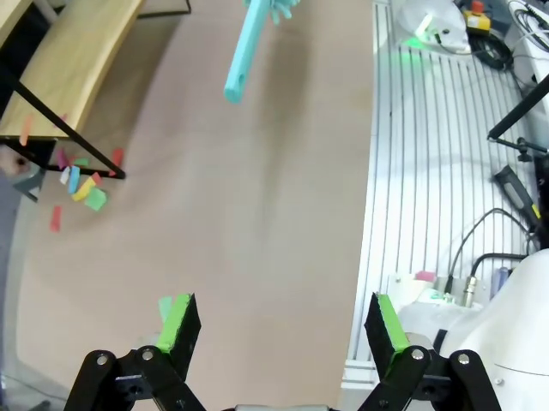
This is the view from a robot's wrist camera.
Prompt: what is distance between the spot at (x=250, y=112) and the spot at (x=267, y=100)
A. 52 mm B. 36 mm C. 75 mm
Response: B.

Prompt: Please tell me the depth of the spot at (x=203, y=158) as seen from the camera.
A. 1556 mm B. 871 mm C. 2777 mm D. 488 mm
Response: D.

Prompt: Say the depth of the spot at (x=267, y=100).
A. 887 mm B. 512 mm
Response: B.

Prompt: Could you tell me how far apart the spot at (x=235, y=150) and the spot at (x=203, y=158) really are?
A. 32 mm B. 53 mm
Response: B.

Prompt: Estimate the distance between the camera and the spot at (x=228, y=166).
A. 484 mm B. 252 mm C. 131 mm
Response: A.

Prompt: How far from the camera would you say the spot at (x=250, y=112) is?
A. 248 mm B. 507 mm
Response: B.

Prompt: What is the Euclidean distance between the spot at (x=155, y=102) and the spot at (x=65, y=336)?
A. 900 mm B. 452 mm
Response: B.

